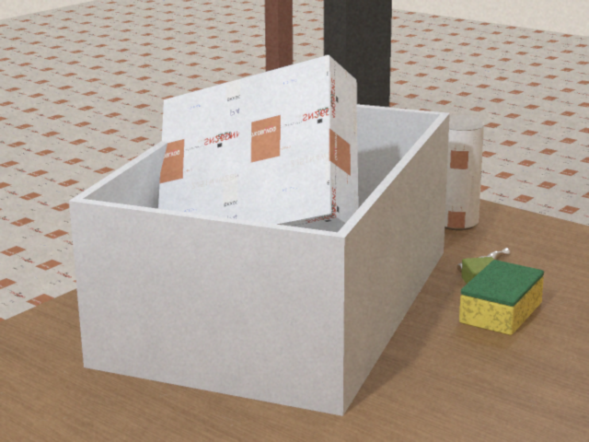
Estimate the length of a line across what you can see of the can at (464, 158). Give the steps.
Physical size ≈ 13.9 cm
Opposite edges: (461, 229), (467, 115)
Size in the image = sqrt((467 - 461)^2 + (229 - 115)^2) = 114 px
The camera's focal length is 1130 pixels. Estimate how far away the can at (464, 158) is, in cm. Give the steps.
Depth = focal length * physical size / size in the image = 1130 * 13.9 / 114 = 137.8 cm
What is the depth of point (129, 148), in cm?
415.2
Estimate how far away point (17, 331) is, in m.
1.146
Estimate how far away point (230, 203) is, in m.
1.100
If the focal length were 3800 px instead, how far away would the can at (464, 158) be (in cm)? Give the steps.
Depth = focal length * physical size / size in the image = 3800 * 13.9 / 114 = 463.3 cm
